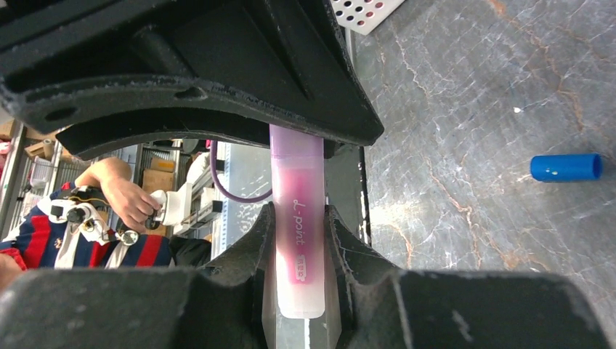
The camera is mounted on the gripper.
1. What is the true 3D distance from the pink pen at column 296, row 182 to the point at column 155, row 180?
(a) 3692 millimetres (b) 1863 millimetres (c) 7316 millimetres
a
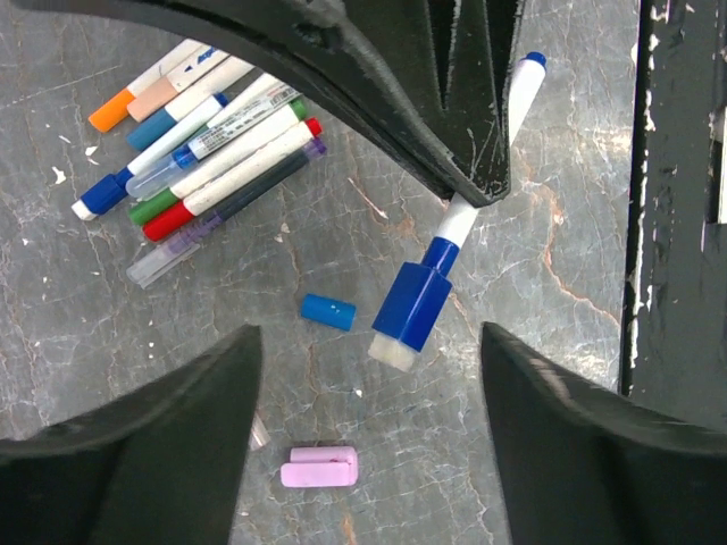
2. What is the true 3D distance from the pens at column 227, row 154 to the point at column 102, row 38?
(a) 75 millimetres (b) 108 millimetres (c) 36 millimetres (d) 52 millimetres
b
